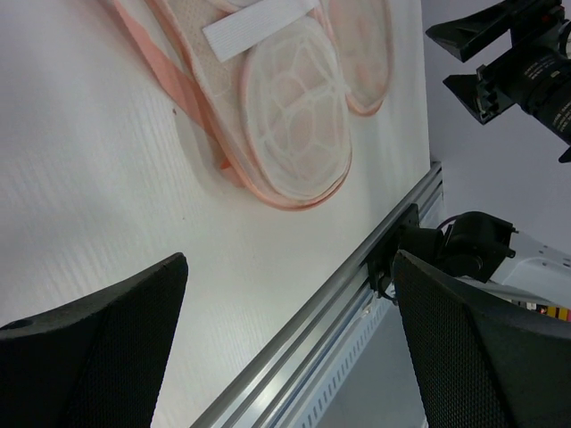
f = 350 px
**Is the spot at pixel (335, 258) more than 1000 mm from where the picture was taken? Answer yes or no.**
No.

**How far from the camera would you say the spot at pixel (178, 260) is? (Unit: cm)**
13.9 cm.

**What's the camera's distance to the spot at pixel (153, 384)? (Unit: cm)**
11.3 cm.

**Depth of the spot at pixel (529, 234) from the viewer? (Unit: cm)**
72.7 cm.

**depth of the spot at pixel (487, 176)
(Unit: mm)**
717 mm.

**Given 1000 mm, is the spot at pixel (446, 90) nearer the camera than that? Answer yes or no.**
Yes.

